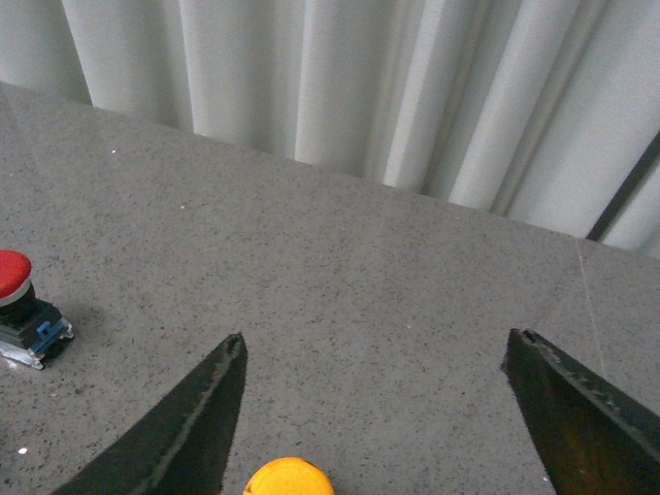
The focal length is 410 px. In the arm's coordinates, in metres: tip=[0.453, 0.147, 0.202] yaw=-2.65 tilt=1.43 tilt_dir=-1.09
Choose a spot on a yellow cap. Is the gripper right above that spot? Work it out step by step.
Yellow cap: pixel (288, 479)
Where the gripper would land: below the picture
Error right in the picture ≈ -0.016 m
Error up in the picture ≈ 0.010 m
Picture right, in the arm's axes = (cos(yaw), sin(yaw)) = (cos(-2.65), sin(-2.65)) = (-0.882, -0.472)
Picture up, in the arm's axes = (-sin(yaw), cos(yaw)) = (0.472, -0.882)
Move = error right * picture right + error up * picture up = -0.016 * (-0.882, -0.472) + 0.010 * (0.472, -0.882) = (0.019, -0.001) m
New position = tip + move = (0.453, 0.147) + (0.019, -0.001) = (0.472, 0.146) m
Distance to move = sqrt(0.019^2 + (-0.001)^2) = 0.019 m
Lined up (within 0.02 m)? 0.019 < 0.02, so yes
